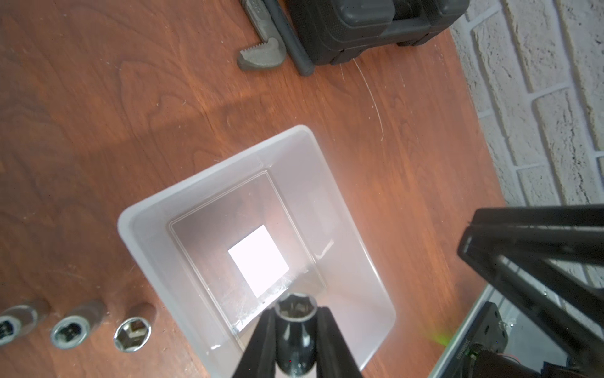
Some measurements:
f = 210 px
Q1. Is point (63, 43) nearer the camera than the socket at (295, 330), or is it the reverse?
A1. The socket at (295, 330).

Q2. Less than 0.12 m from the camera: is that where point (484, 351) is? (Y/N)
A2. N.

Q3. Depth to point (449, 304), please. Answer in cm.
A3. 30.2 cm.

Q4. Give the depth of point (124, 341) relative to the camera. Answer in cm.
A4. 12.4 cm.

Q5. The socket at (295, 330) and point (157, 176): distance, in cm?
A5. 14.3 cm.

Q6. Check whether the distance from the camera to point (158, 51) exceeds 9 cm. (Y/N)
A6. Y.

